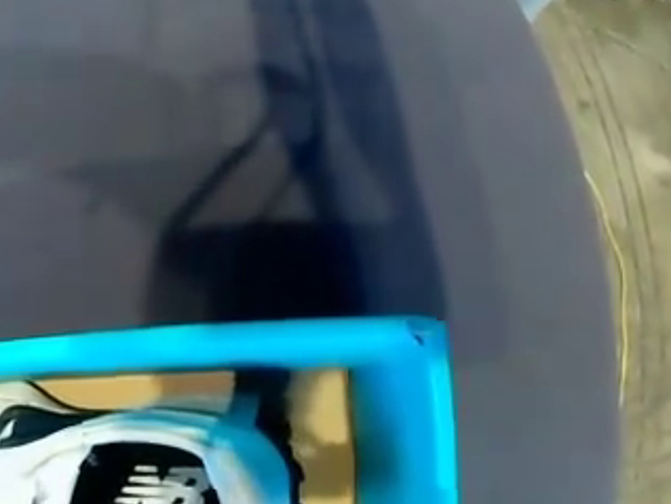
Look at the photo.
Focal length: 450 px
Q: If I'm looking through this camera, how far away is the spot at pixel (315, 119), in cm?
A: approximately 32.7 centimetres
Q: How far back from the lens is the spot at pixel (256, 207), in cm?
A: approximately 29.9 centimetres
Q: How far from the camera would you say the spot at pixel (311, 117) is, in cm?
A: approximately 32.7 centimetres
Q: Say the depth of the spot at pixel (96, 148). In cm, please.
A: approximately 29.5 centimetres
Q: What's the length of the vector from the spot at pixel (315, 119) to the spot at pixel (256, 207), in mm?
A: approximately 85 millimetres
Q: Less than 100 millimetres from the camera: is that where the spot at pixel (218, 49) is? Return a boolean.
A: false
